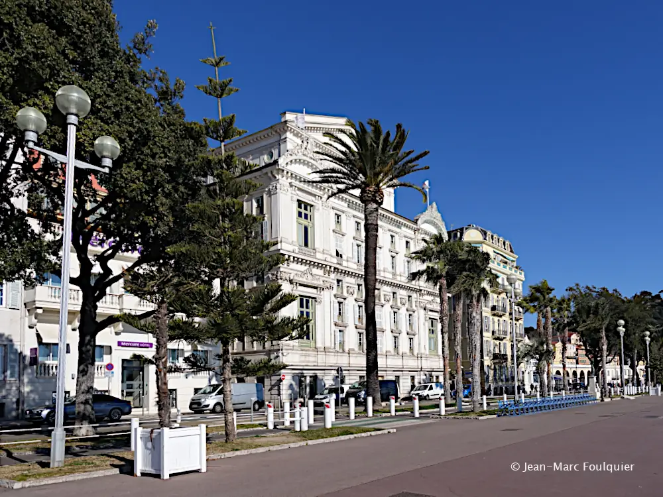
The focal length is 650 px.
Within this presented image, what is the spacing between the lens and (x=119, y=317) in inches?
787

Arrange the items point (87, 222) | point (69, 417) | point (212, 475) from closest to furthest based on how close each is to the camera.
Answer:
point (212, 475) → point (87, 222) → point (69, 417)

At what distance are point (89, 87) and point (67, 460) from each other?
36.9 ft

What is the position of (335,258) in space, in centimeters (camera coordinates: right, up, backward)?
(35, -83, -5228)

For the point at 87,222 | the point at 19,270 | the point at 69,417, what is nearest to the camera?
the point at 19,270

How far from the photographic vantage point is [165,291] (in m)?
17.4

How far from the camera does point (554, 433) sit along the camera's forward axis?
20328 millimetres

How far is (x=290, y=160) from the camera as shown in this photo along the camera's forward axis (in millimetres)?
48625

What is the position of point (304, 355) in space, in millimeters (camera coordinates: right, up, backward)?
(-1954, -7791, -47375)

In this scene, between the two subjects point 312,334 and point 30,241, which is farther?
point 312,334

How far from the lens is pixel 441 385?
5456 centimetres

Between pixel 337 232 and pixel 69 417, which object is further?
pixel 337 232

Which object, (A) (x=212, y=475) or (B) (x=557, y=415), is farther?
(B) (x=557, y=415)

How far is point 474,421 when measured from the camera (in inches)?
1055

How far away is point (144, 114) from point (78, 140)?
2.48 metres

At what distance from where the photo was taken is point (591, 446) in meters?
16.1

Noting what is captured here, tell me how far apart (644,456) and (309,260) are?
3611 centimetres

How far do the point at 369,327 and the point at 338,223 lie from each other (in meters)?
23.4

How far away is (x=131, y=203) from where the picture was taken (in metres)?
21.5

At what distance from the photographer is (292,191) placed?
4834 cm

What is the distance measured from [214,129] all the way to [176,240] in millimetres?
5079

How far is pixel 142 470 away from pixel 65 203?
5.69 metres

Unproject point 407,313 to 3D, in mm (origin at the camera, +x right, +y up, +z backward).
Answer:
(7211, -6140, -61844)
